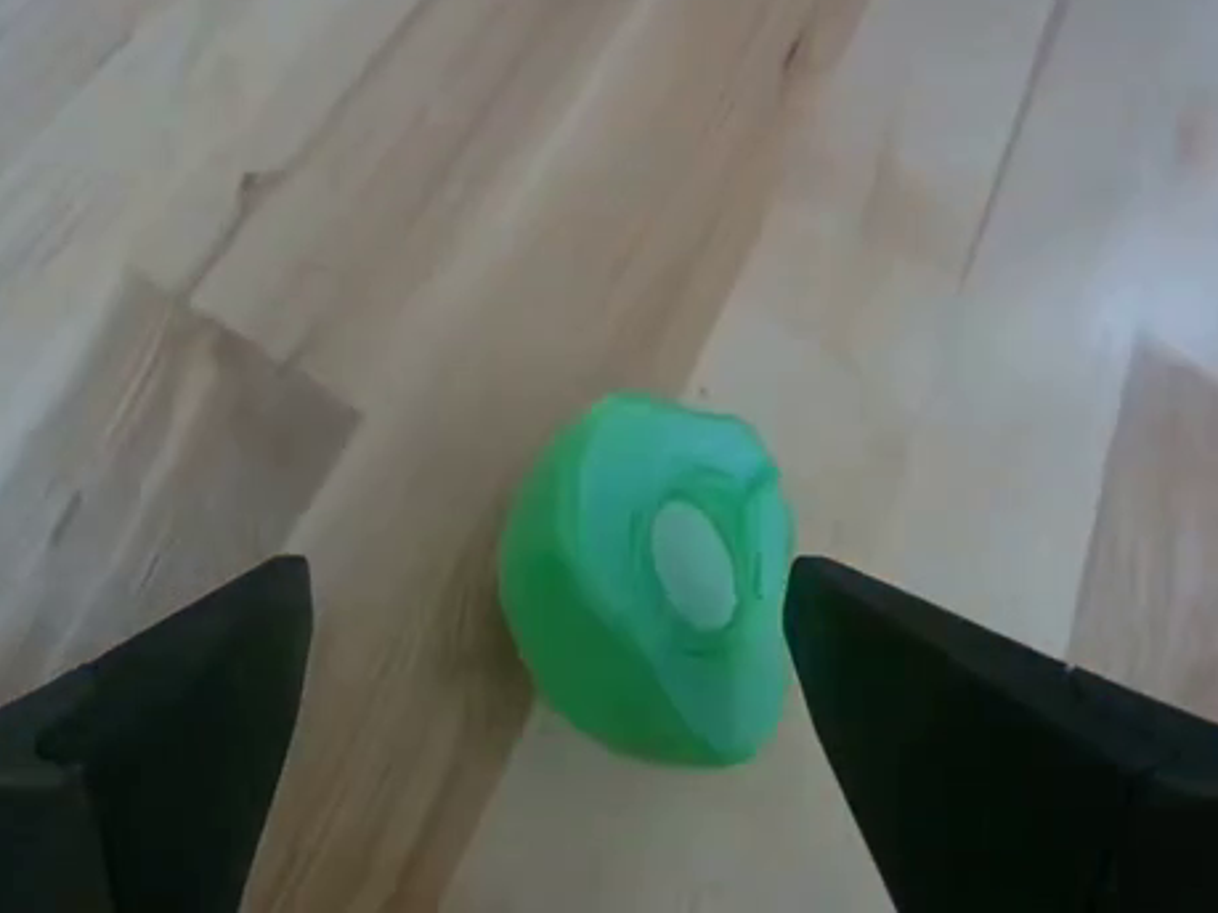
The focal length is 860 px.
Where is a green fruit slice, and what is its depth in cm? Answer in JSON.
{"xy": [654, 582], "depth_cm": 11.9}
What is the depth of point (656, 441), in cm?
12.6
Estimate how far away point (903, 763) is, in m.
0.082
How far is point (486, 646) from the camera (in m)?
0.129
